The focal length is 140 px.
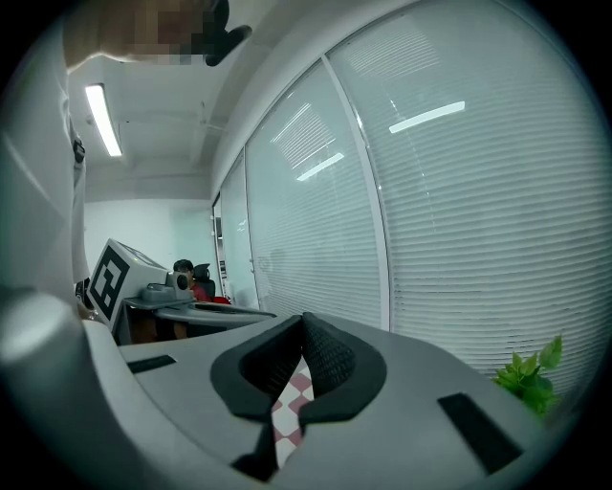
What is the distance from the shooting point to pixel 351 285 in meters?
0.576

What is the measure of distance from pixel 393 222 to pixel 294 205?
53.7 cm

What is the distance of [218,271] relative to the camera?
2.752m

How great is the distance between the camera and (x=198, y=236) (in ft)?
8.693

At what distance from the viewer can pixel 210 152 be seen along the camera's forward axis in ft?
8.452

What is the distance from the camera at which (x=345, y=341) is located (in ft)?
0.208

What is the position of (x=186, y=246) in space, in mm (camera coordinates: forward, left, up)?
(2486, 2440, -98)

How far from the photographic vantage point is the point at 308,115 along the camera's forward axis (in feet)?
2.252

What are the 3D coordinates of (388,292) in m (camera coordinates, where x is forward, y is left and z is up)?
(0.435, -0.282, -0.172)

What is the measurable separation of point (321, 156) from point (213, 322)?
747 mm

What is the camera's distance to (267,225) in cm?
104.3

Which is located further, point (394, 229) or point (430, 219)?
point (394, 229)

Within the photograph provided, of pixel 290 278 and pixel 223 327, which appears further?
pixel 290 278

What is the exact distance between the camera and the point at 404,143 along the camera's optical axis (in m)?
0.381

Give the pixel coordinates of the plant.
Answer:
(531, 378)

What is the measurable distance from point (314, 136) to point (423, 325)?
963mm

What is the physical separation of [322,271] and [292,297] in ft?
1.068

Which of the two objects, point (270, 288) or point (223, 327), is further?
point (270, 288)
